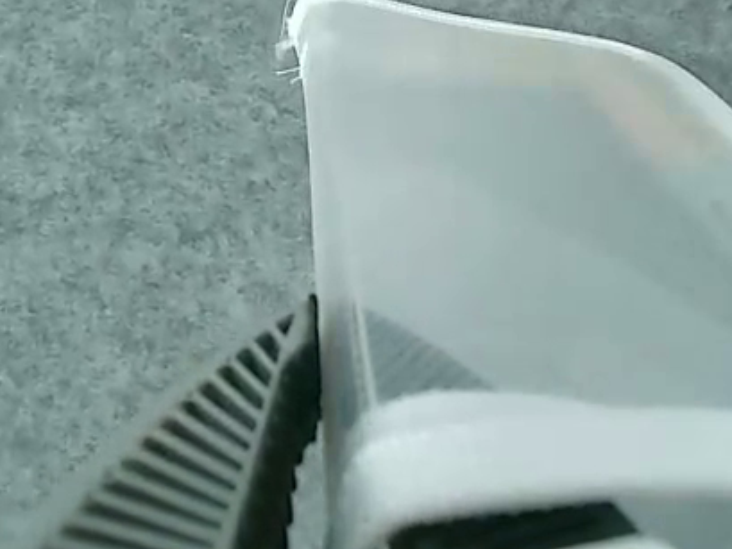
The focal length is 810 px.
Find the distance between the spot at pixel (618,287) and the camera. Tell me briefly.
It's about 0.256 metres away.
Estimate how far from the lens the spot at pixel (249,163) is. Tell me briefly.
0.273 metres.
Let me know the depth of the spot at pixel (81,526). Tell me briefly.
Looks like 0.089 metres.
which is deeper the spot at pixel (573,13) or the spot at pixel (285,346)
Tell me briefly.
The spot at pixel (573,13) is deeper.
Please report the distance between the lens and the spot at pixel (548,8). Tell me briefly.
Around 0.283 metres.
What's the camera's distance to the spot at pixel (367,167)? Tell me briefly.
Looks like 0.255 metres.
